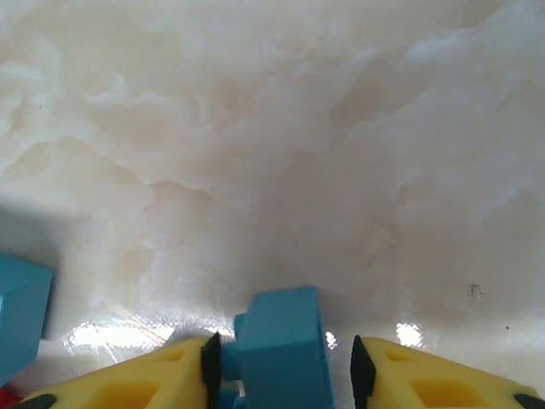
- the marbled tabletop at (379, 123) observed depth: 10.4 cm
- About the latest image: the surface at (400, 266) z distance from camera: 10.9 cm
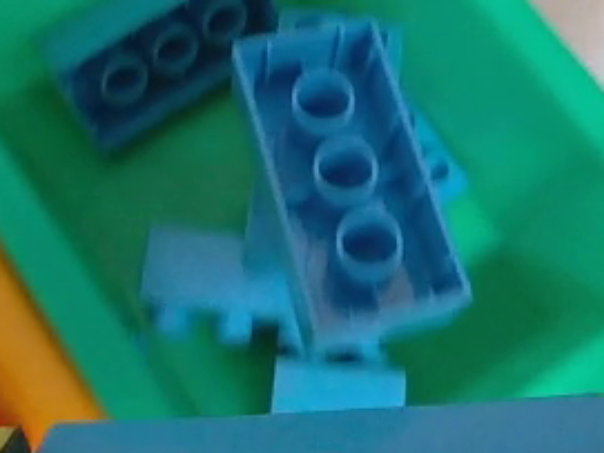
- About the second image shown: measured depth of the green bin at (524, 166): 21.3 cm
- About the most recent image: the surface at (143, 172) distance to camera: 25.3 cm
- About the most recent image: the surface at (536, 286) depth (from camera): 25.1 cm
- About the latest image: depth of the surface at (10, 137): 24.9 cm
